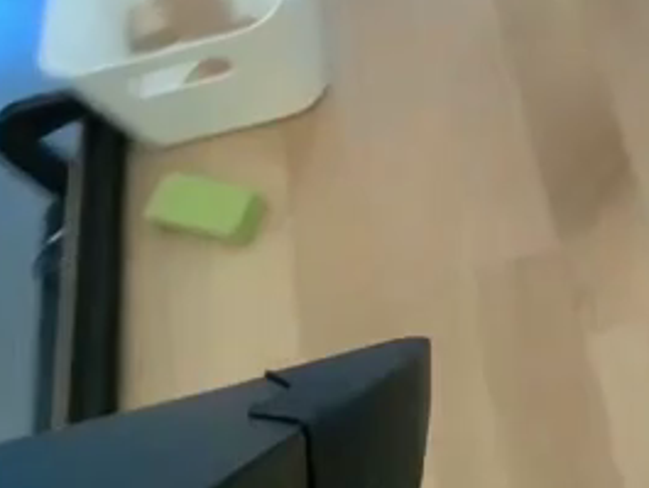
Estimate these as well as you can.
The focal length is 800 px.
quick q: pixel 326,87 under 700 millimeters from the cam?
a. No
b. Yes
b. Yes
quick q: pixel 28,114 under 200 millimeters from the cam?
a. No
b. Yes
a. No
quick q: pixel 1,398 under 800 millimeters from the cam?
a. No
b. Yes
a. No
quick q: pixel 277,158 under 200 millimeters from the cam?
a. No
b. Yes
a. No
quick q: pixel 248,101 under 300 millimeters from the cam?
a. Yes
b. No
b. No
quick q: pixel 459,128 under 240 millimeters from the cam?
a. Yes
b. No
b. No
